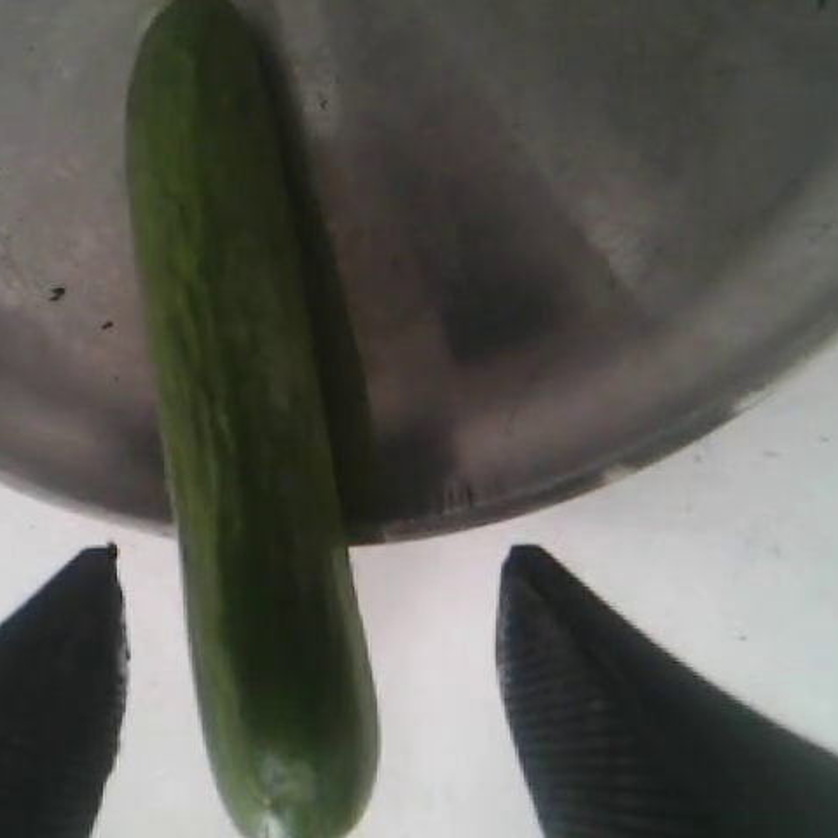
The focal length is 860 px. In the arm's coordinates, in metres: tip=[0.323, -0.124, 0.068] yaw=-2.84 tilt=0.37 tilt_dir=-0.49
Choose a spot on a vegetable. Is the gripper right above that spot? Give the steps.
Vegetable: pixel (252, 439)
Going straight down, the gripper lands at: (372, 520)
Error right in the image ≈ -0.018 m
Error up in the image ≈ 0.018 m
Image right, in the arm's axes = (cos(yaw), sin(yaw)) = (cos(-2.84), sin(-2.84)) = (-0.955, -0.297)
Image up, in the arm's axes = (-sin(yaw), cos(yaw)) = (0.297, -0.955)
Move = error right × image right + error up × image up = -0.018 × (-0.955, -0.297) + 0.018 × (0.297, -0.955) = (0.023, -0.012) m
Goal = tip + move = (0.323, -0.124) + (0.023, -0.012) = (0.346, -0.136) m
Distance to move = √(0.023² + (-0.012)²) = 0.026 m
Lined up (within 0.02 m)? 0.026 ≥ 0.02, so no
